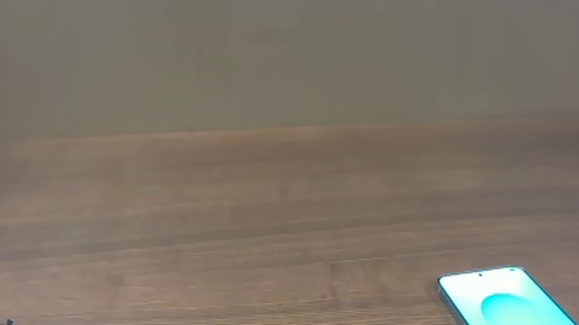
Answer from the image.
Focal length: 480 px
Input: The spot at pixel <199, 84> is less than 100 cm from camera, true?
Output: Yes
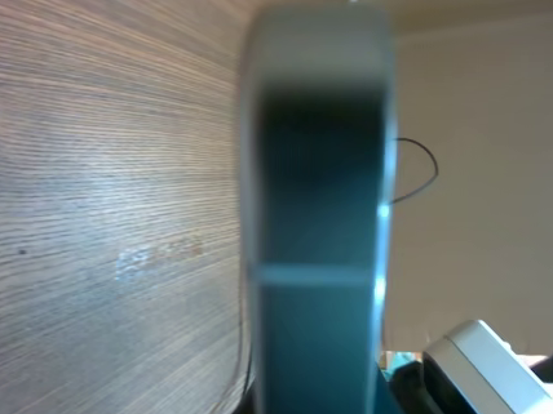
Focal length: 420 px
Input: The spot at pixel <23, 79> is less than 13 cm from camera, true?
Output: No
